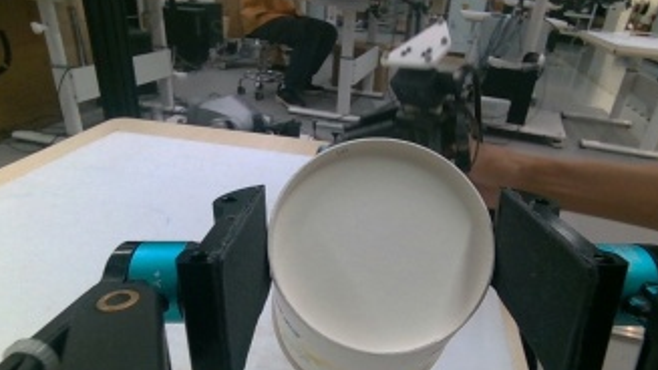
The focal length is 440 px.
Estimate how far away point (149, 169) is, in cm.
52.0
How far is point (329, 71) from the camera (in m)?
3.192
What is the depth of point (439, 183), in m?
0.102
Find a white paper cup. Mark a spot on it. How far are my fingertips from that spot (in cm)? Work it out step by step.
Where the fingertips would meet: at (379, 244), depth ≈ 11.4 cm
White paper cup: at (381, 232), depth ≈ 9.9 cm
Forward = object depth − fingertip depth = 9.9 − 11.4 = -1.5 cm
Right of the fingertips ≈ -0.1 cm
Down from the fingertips ≈ -0.4 cm
Total distance = √(forward² + right² + down²) = √((-1.5)² + (-0.1)² + (-0.4)²) = 1.6 cm
